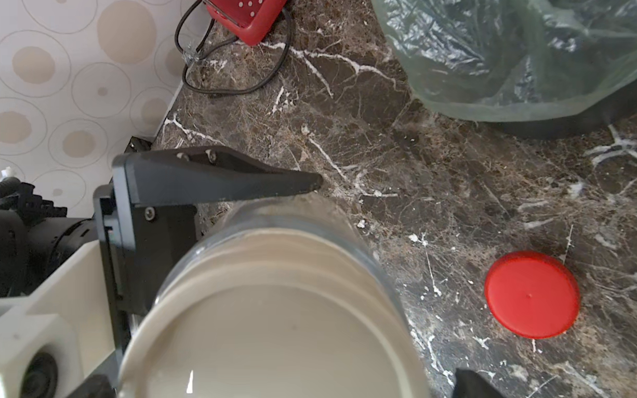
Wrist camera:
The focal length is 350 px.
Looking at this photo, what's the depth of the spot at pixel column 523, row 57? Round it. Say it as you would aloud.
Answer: fifteen centimetres
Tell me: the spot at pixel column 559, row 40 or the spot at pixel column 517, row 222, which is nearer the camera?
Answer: the spot at pixel column 559, row 40
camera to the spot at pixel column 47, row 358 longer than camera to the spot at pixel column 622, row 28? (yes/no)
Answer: no
